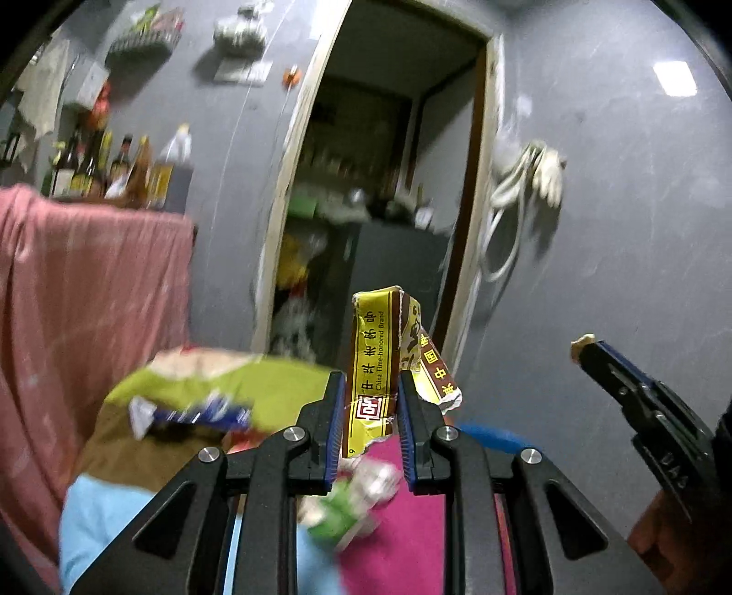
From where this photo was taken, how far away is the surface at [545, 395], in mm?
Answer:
733 millimeters
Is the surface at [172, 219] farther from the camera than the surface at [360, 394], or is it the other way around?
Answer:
The surface at [172, 219]
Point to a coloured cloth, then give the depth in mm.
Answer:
[403, 527], 201 millimeters
